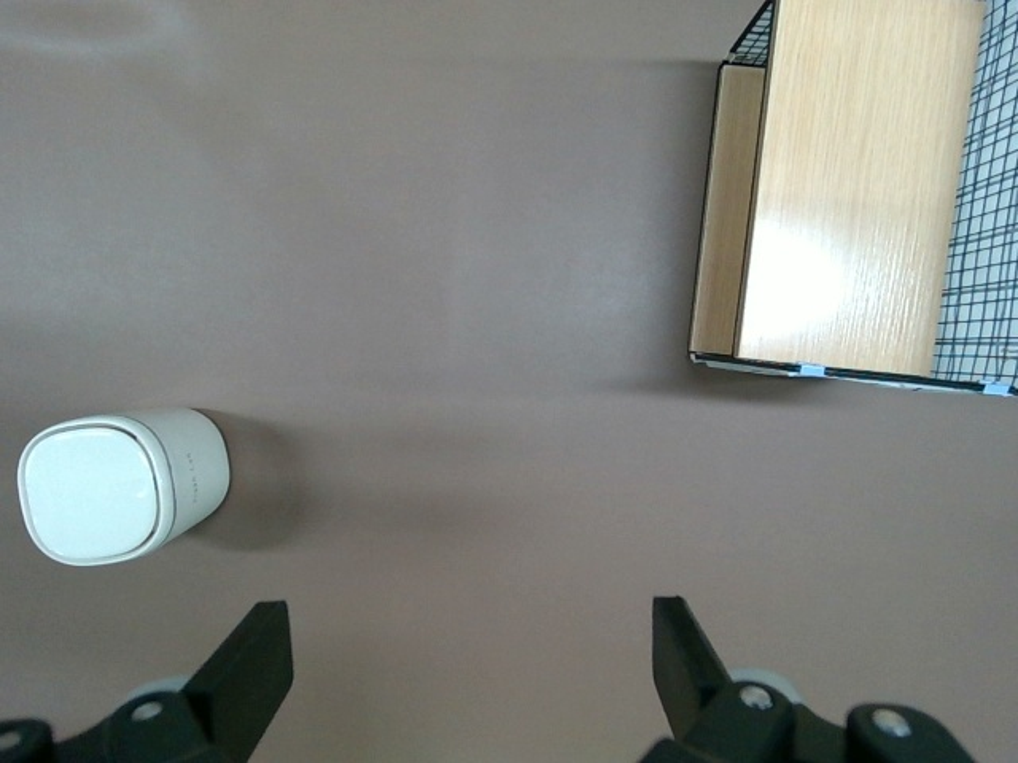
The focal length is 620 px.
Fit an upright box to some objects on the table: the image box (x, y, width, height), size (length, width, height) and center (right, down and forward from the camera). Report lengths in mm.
1. white plastic container: [17, 409, 212, 157], [132, 127, 132], [-362, 91, 602] mm

